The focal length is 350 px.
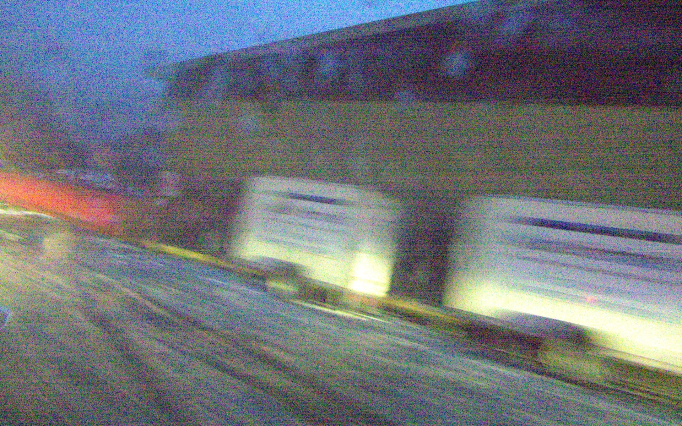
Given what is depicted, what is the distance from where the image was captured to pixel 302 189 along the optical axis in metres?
7.01

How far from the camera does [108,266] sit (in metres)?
7.69

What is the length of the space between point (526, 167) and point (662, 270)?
10.1ft

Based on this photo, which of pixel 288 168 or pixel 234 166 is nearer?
pixel 288 168

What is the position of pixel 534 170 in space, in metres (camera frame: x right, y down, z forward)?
(3.78, -0.99, 6.92)

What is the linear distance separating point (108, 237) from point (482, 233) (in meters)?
13.7

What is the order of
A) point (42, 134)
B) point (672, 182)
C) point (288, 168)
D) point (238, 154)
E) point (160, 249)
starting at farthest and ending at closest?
point (42, 134) > point (160, 249) > point (238, 154) > point (288, 168) > point (672, 182)

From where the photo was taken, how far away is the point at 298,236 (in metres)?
6.91

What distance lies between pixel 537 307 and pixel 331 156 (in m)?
5.76

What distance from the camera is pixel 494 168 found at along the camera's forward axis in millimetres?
7246

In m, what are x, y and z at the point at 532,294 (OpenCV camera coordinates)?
(2.73, 0.99, 5.02)

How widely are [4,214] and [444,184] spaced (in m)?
18.7

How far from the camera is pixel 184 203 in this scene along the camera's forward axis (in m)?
11.4

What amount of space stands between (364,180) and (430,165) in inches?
64.6

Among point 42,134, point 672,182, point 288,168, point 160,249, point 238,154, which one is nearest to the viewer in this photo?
point 672,182

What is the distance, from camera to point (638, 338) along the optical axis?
14.4 feet

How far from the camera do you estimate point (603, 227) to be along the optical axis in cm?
469

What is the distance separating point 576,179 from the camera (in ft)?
21.7

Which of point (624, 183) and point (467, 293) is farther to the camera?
point (624, 183)

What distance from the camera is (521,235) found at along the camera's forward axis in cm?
517

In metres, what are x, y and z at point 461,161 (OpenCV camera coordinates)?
(2.56, -1.27, 7.55)

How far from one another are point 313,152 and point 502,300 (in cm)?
589

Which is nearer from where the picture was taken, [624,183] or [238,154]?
[624,183]
